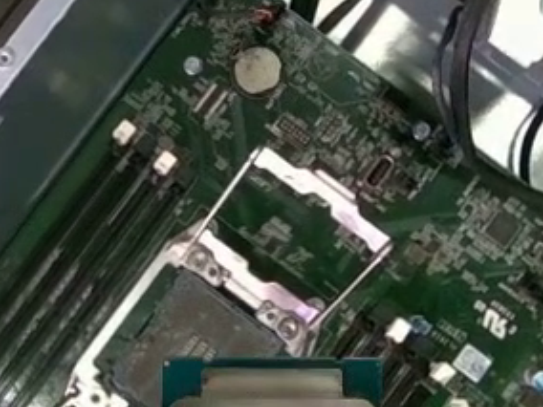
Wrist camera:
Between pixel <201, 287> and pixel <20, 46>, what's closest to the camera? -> Pixel <20, 46>
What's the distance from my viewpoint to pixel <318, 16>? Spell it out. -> Three hundred thirty-nine millimetres
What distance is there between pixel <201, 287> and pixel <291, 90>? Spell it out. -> Ninety-one millimetres
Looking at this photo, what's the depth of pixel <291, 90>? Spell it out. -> Three hundred twenty-two millimetres
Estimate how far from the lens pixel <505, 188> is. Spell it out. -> Three hundred twenty-one millimetres
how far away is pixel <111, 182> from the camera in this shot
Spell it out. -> Three hundred fourteen millimetres
